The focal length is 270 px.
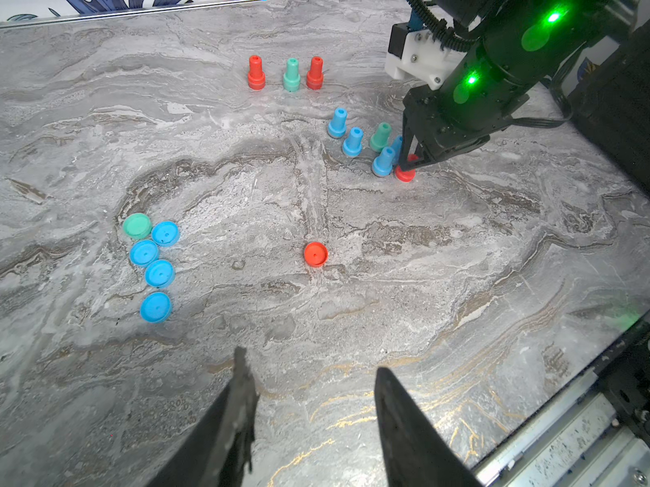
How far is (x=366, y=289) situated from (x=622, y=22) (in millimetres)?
257

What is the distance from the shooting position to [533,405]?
0.285 meters

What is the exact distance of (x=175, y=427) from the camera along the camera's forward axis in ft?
0.744

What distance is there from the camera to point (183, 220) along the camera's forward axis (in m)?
0.298

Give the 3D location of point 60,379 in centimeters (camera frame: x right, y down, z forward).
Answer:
(-22.1, 10.6, 22.5)

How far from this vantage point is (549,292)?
34.0 centimetres

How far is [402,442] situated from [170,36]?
0.569 meters

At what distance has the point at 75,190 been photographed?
29.0 centimetres

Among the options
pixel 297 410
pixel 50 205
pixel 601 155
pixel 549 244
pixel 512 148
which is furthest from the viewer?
pixel 601 155

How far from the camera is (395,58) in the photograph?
30.5 cm

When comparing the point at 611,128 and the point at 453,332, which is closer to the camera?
the point at 453,332

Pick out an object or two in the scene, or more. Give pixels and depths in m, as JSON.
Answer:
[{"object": "marble table", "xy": [478, 261], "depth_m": 0.342}]

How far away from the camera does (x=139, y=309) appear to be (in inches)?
10.05

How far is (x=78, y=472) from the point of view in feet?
0.676

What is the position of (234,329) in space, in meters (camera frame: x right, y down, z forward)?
(-0.088, 0.077, 0.264)

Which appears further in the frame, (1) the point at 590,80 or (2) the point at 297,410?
(1) the point at 590,80

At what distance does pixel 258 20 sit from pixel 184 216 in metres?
0.393

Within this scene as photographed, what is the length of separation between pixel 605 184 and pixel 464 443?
0.433 meters
